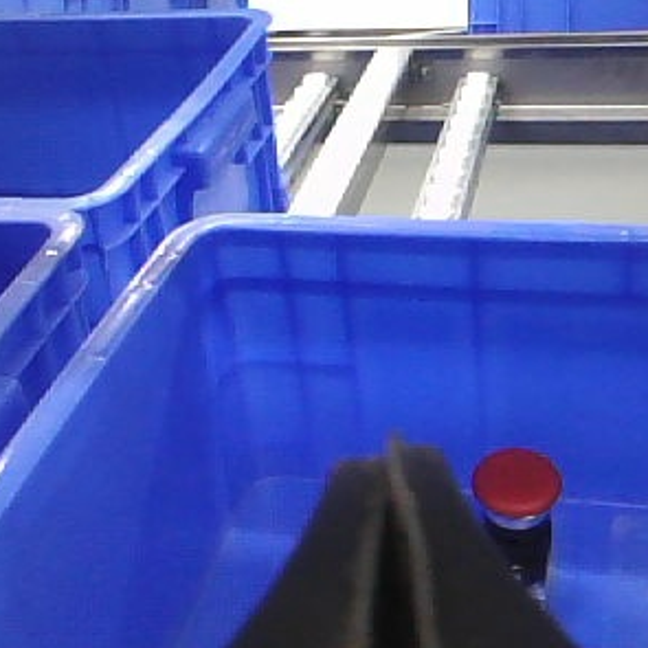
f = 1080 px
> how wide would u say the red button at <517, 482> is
That'd be about 3.8 centimeters.
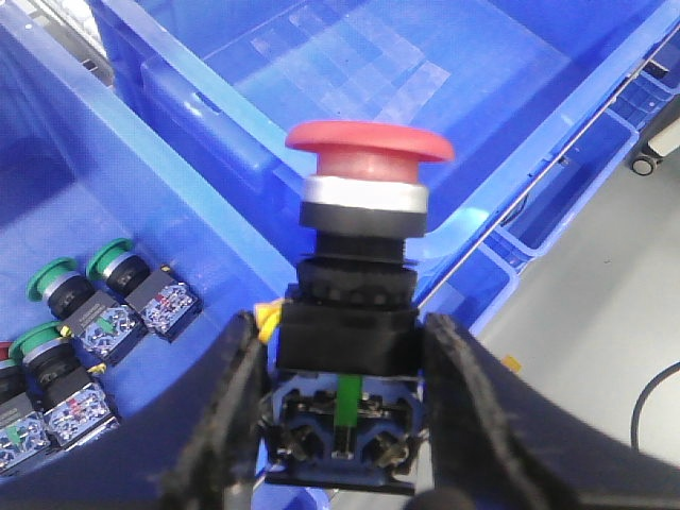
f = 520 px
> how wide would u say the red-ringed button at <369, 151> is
That'd be about 1.2 centimeters.
